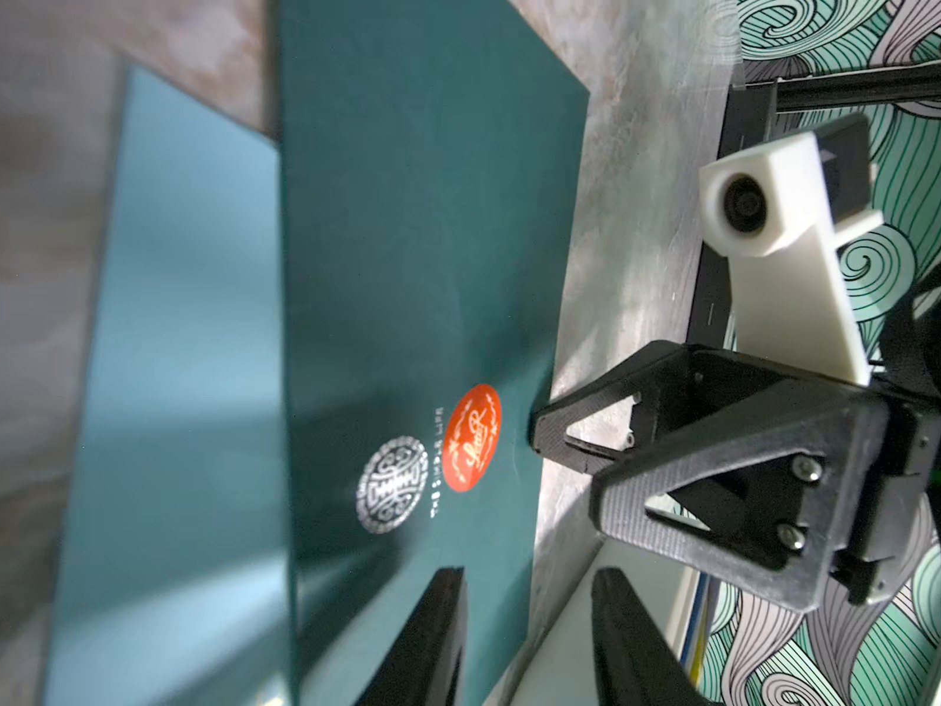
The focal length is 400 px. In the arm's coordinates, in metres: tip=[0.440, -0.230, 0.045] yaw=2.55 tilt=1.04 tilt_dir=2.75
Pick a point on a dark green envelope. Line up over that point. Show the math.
Dark green envelope: pixel (433, 106)
Spot straight below the gripper: (426, 530)
Error right in the picture ≈ 0.003 m
Error up in the picture ≈ 0.098 m
Picture right, in the arm's axes = (cos(yaw), sin(yaw)) = (cos(2.55), sin(2.55)) = (-0.830, 0.558)
Picture up, in the arm's axes = (-sin(yaw), cos(yaw)) = (-0.558, -0.830)
Move = error right × picture right + error up × picture up = 0.003 × (-0.830, 0.558) + 0.098 × (-0.558, -0.830) = (-0.057, -0.080) m
Target = tip + move = (0.440, -0.230) + (-0.057, -0.080) = (0.383, -0.310) m
Length of the move = √((-0.057)² + (-0.080)²) = 0.098 m
Lined up already (within 0.02 m)? 0.098 ≥ 0.02, so no
